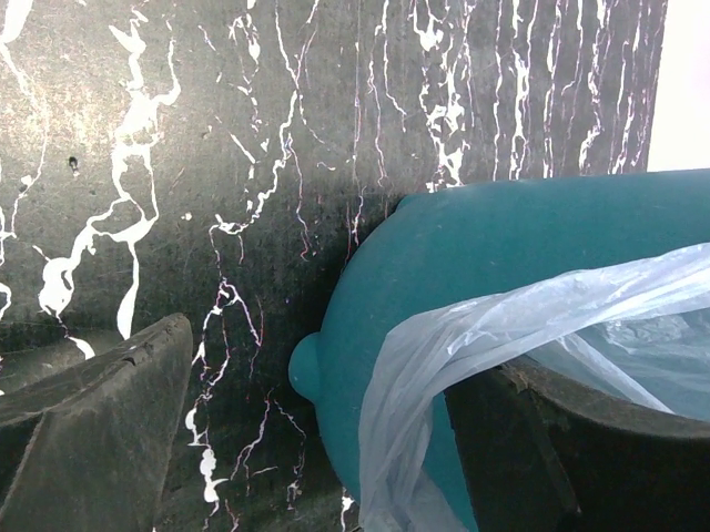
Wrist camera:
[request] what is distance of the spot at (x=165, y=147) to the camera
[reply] 190 millimetres
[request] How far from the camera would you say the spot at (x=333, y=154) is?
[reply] 258 millimetres
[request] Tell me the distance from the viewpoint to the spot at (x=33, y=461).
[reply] 65 millimetres
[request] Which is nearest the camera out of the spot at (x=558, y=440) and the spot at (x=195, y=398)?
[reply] the spot at (x=558, y=440)
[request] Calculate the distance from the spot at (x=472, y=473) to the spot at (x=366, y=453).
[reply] 34 millimetres
